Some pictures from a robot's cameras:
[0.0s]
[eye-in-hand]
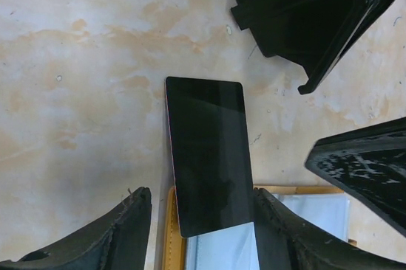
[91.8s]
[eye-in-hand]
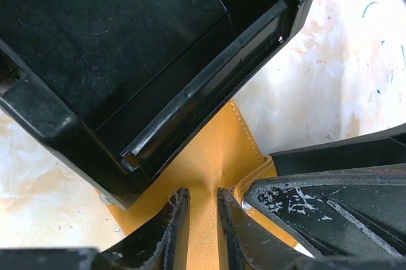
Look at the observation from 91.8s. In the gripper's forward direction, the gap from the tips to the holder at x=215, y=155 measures 20 millimeters.
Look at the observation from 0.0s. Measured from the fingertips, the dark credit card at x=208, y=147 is 40 millimeters away.
